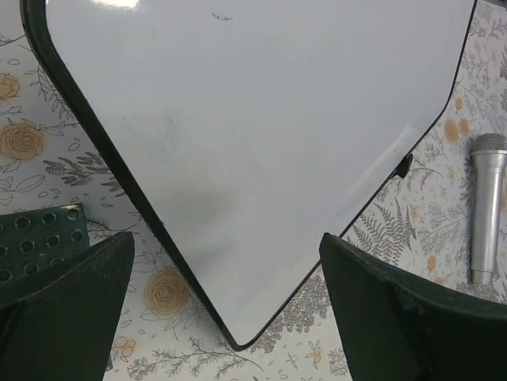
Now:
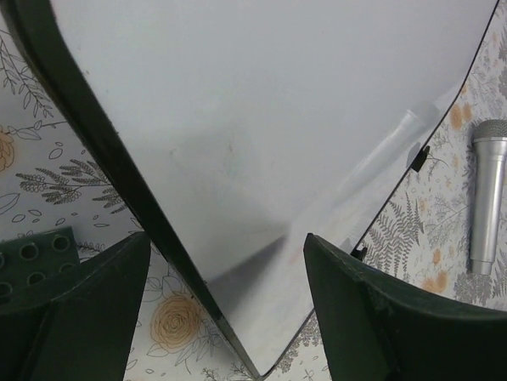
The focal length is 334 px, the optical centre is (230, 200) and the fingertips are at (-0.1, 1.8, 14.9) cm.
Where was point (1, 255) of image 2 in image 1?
[28, 219]
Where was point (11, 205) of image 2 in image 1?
[38, 184]
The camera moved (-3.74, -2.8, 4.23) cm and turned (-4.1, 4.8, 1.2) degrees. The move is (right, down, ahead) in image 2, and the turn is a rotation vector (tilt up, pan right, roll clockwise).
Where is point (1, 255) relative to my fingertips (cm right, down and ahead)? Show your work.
Same point in image 1: (28, 219)
Lens distortion: small
Corrected for the turn = (28, 219) rotated by (4.1, -4.8, -1.2) degrees = (-12, 200)
Shift in y = 200 - 255 = -55 px
Pixels from centre = 200 - 200 = 0 px
Depth = (focal length · move down - pixels from centre · move ahead) / shift = (334 · (-2.8) - 0 · 4.23) / (-55) = (-935.2 - 0) / (-55) = -935.2 / (-55) = 17.0 cm
Right of the camera = (x - centre x) · depth / focal length = (1 - 230) · 17.0 / 334 = -11.7 cm
Down from the camera = (y - centre y) · depth / focal length = (255 - 200) · 17.0 / 334 = 2.8 cm
Offset = (right, down, depth) - fingertips = (-11.7, 2.8, 17.0) - (-0.1, 1.8, 14.9) = (-11.6, 1.0, 2.1) cm
Is that point where the fingertips would close? no
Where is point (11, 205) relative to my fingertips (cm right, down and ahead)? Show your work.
Same point in image 1: (38, 184)
Lens distortion: small
Corrected for the turn = (38, 184) rotated by (4.1, -4.8, -1.2) degrees = (-3, 163)
Shift in y = 163 - 205 = -42 px
Pixels from centre = 163 - 200 = -37 px
Depth = (focal length · move down - pixels from centre · move ahead) / shift = (334 · (-2.8) - (-37) · 4.23) / (-42) = (-935.2 - (-156.51)) / (-42) = -778.69 / (-42) = 18.5 cm
Right of the camera ≈ -12.3 cm
Down from the camera ≈ 0.3 cm
Offset = (right, down, depth) - fingertips = (-12.3, 0.3, 18.5) - (-0.1, 1.8, 14.9) = (-12.2, -1.5, 3.6) cm
Is that point where the fingertips would close? no
